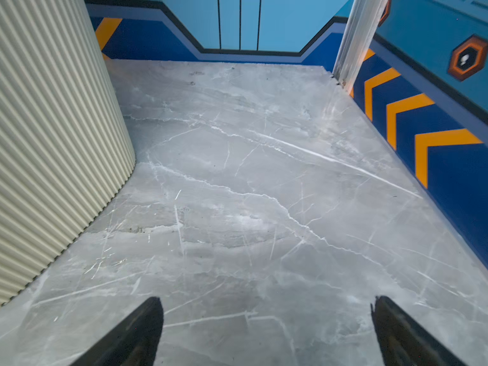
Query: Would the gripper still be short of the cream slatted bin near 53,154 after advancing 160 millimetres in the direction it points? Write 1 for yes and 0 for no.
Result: 0
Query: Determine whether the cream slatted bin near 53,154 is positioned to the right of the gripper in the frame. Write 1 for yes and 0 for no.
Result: 0
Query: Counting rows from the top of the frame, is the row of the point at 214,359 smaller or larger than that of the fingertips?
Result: larger
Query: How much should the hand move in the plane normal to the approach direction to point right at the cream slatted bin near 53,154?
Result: 139 millimetres to the left / 41 millimetres up
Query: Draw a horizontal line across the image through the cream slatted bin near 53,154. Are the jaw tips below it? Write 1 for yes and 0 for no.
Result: 1
